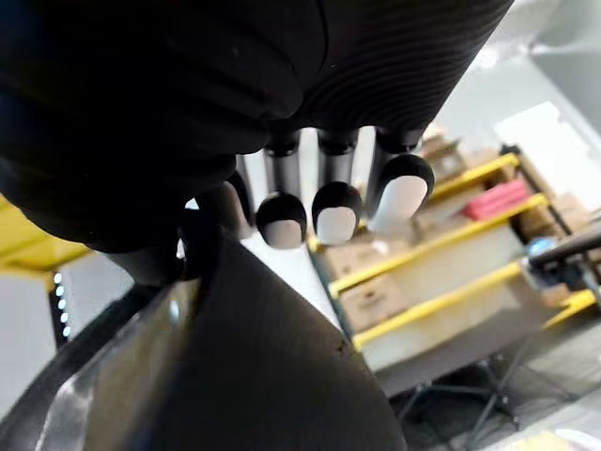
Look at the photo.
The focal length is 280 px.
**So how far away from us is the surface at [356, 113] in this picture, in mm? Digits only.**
84

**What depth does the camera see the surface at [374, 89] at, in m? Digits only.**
0.074

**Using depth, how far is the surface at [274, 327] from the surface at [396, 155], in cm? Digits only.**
7.6

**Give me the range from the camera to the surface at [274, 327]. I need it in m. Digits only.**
0.080

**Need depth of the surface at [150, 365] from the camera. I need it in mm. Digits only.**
62

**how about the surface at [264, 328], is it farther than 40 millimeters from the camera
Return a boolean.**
true

